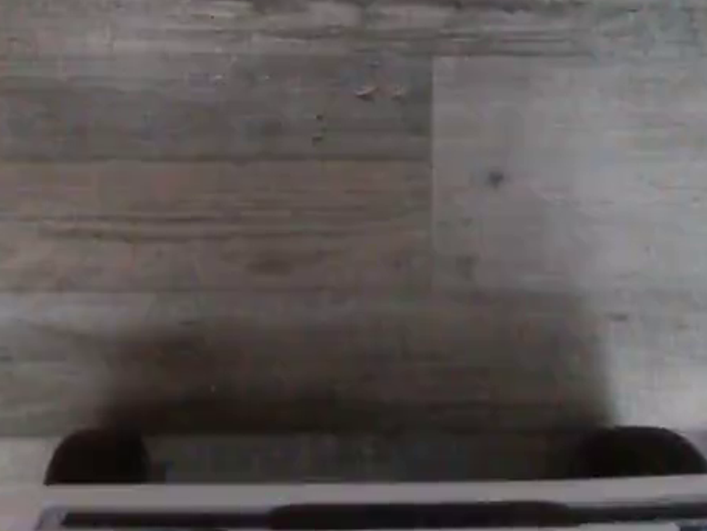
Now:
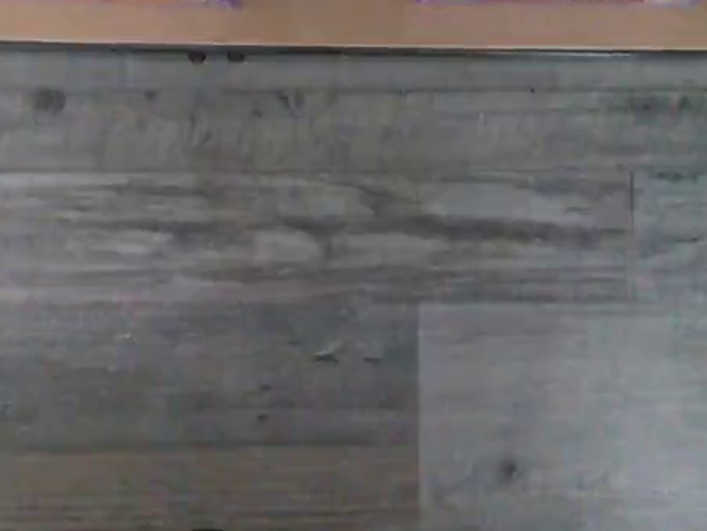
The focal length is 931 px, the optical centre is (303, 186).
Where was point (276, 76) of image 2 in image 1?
out of view
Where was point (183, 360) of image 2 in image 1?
[260, 97]
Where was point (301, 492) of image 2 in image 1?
[345, 194]
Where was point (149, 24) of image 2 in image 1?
out of view
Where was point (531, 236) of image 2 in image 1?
[516, 7]
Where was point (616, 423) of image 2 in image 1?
[575, 145]
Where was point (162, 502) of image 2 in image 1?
[244, 199]
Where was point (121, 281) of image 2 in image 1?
[214, 38]
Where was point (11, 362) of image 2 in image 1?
[134, 95]
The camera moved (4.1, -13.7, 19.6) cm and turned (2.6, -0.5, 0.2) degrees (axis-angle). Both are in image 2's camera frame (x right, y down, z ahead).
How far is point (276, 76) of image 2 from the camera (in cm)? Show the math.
In image 1: out of view, so can't triangulate
Depth by eye ~ 54.0 cm
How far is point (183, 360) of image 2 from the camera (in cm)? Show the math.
In image 1: (260, 97)
Lens distortion: small
Corrected for the turn = (260, 97) rotated by (-2.6, 0.5, -0.2) degrees = (268, 140)
Shift in y = 140 - 360 = -220 px
Pixels from centre = 140 - 186 = -46 px
Depth = (focal length * move down - pixels from centre * move ahead) / shift = (931 * (-13.7) - (-46) * 19.6) / (-220) = (-12754.7 - (-901.6)) / (-220) = -11853.1 / (-220) = 53.9 cm
